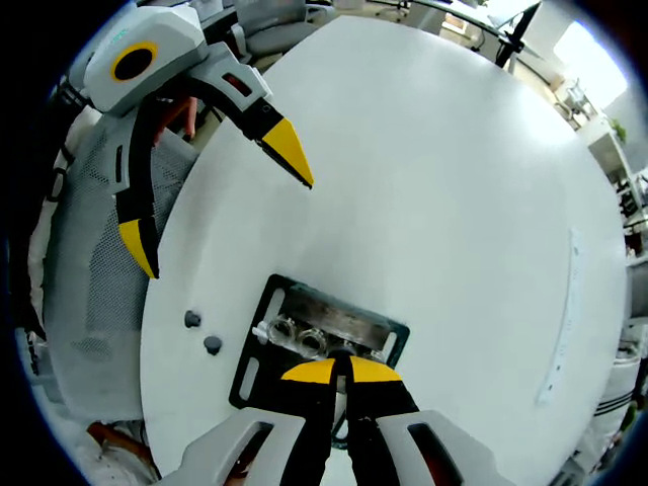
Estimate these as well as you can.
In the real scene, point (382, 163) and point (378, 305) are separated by 0.147 m, point to point.
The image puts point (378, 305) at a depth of 0.191 m.
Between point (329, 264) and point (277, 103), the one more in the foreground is point (329, 264).
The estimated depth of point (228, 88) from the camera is 0.095 m.
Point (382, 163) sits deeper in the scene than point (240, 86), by 0.113 m.
